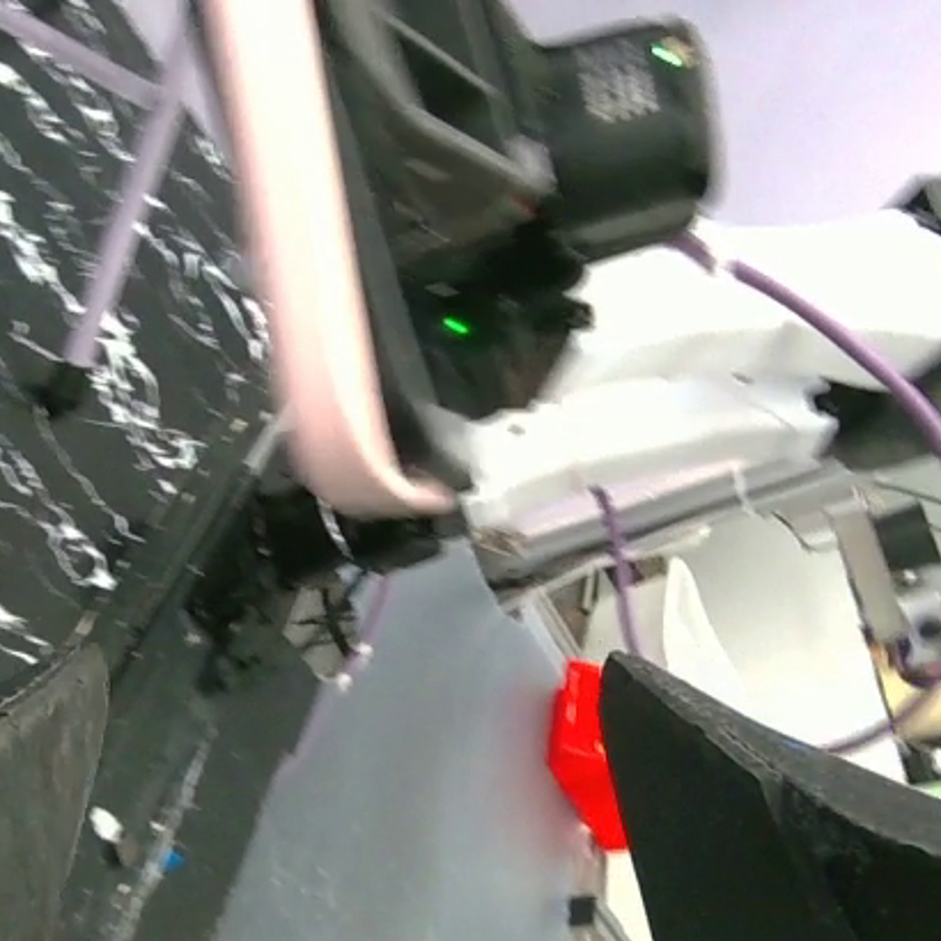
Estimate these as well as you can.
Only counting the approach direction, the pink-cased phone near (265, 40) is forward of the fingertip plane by 0.05 m.
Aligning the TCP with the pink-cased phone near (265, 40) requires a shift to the left.
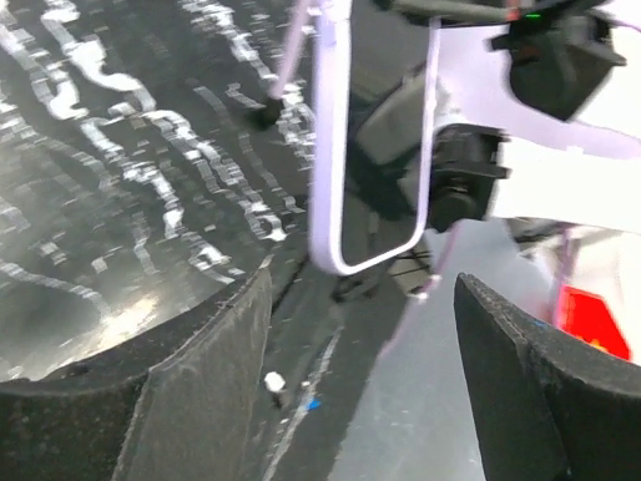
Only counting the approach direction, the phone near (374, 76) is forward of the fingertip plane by 0.07 m.
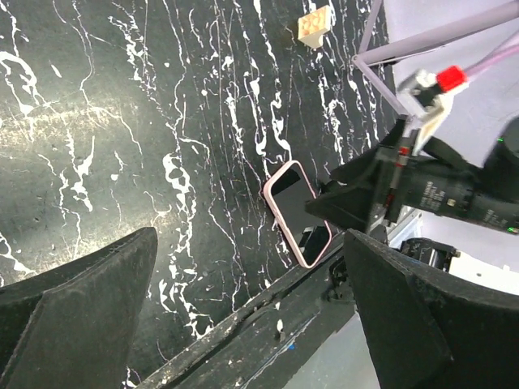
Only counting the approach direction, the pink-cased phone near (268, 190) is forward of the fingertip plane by 0.19 m.
